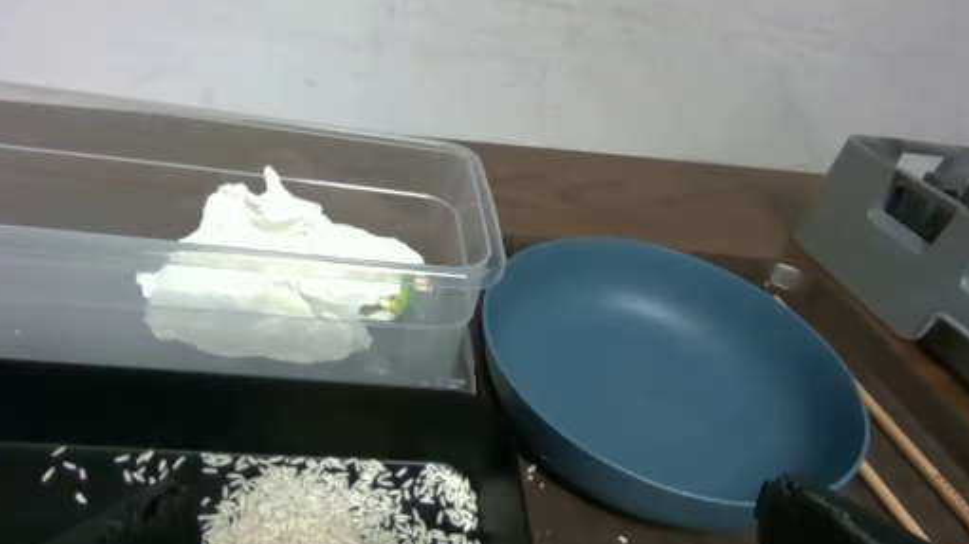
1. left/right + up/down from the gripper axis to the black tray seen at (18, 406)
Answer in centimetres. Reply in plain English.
The alignment correction needed for the black tray seen at (18, 406) in the end effector's frame is 18.8 cm to the left and 8.0 cm down.
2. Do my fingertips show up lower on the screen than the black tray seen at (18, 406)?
Yes.
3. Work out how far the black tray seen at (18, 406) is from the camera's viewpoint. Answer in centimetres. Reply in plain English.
The black tray seen at (18, 406) lies at roughly 25.1 cm from the camera.
